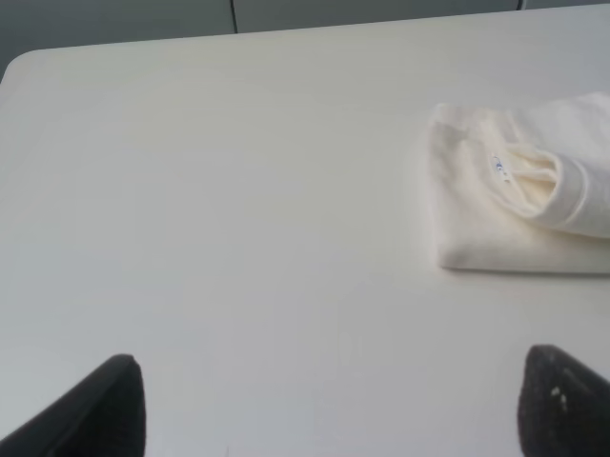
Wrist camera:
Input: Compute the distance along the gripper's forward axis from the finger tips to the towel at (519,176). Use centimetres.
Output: 33.1
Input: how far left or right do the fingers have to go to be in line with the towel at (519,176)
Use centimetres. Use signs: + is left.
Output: -16.2
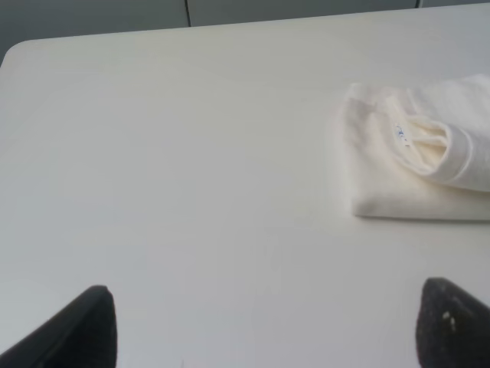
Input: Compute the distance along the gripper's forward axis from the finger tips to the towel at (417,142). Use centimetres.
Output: 33.0
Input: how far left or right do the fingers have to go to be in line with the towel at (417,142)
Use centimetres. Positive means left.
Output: -16.1
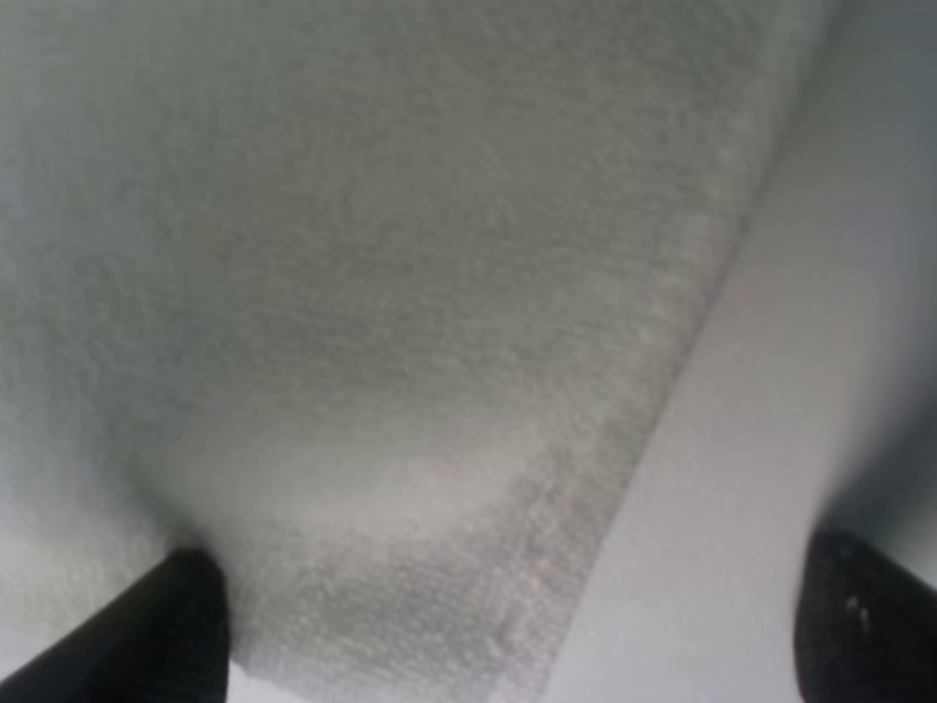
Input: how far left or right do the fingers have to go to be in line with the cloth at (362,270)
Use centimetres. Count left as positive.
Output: 1.7
